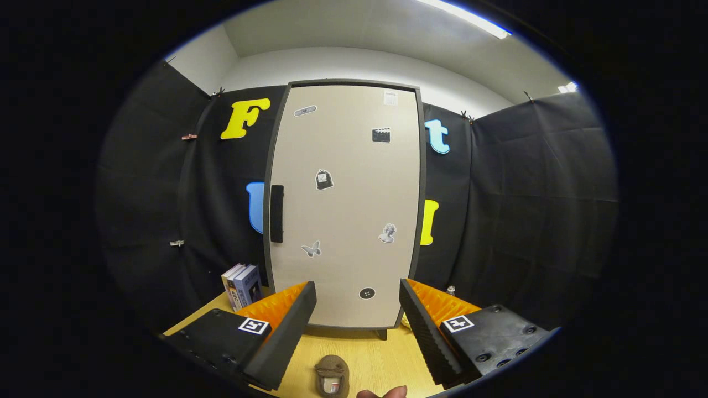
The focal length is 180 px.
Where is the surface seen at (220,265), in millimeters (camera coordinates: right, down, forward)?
(-888, 433, 854)

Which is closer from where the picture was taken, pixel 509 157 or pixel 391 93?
pixel 391 93

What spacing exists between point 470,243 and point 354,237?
105.5cm

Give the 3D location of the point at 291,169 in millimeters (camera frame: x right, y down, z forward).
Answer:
(-160, -99, 405)

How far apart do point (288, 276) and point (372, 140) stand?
0.448 metres

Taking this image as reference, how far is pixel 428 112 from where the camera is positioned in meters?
1.137

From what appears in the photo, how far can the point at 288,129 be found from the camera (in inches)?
15.75

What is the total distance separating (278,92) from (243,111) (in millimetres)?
266

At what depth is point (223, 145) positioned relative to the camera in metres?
0.831

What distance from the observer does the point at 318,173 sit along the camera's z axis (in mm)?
410

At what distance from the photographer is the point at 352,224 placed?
420 mm

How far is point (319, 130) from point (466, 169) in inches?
47.79

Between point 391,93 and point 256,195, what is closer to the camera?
point 391,93

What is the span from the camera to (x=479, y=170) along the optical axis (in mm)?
1083

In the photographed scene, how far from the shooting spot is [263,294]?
2.128 ft

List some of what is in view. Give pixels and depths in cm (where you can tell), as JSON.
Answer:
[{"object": "shoe", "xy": [332, 377]}, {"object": "handle", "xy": [277, 213], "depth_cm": 39.9}]

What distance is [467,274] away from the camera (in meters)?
1.018

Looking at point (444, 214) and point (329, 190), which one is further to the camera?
point (444, 214)
